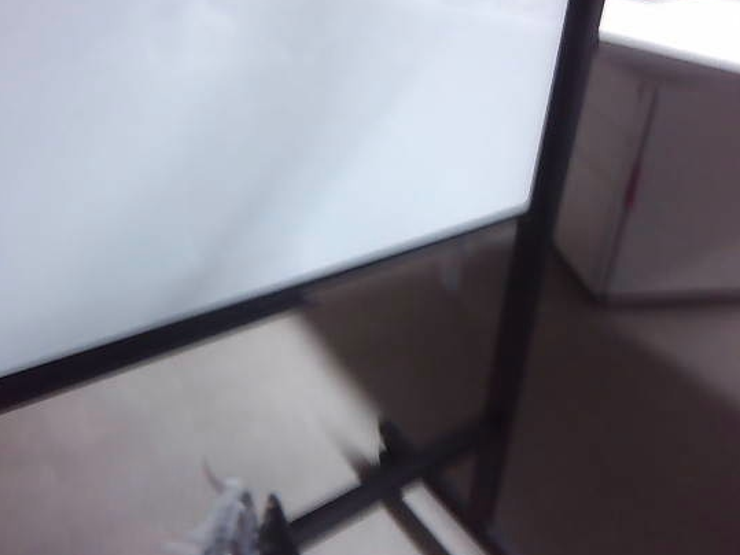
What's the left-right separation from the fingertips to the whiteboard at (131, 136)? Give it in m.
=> 0.128 m left
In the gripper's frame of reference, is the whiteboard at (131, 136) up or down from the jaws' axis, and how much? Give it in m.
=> 0.056 m down
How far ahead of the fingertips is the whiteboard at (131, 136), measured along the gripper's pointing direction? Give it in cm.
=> 37.8 cm
